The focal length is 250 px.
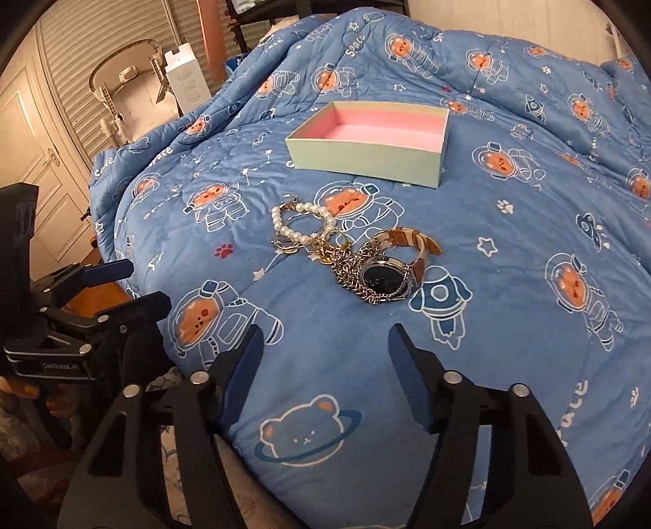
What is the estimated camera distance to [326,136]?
1.252 ft

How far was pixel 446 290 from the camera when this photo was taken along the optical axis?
174 millimetres

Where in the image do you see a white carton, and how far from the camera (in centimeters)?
[187, 79], 56.7 centimeters

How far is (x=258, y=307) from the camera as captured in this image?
0.633 ft

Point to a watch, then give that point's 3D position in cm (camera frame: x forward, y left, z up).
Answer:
(387,279), at (17.7, -4.5, -1.2)

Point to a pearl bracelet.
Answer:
[299,226]

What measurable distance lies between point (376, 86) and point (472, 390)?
0.589m

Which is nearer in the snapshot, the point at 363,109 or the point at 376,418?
the point at 376,418

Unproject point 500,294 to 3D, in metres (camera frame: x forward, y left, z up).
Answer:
(0.161, -0.138, -0.025)

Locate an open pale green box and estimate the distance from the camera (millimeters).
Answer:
[366, 162], 276 millimeters

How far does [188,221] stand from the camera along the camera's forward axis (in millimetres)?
293

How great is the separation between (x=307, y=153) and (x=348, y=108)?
14.7 cm

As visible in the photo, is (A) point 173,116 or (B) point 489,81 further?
(A) point 173,116

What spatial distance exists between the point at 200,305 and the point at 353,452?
170 mm

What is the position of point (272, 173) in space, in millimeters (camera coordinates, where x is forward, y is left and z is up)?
(336, 74, 128)

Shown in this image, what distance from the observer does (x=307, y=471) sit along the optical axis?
113 mm

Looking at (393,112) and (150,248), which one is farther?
(393,112)

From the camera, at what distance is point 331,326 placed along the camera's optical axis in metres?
0.174

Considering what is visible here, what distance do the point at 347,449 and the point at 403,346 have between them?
0.081 meters

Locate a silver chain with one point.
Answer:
(354, 277)

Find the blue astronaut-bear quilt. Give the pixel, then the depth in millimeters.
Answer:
[508, 325], 144 millimeters

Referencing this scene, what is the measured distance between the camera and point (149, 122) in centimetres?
101.5

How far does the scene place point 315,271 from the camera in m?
0.212
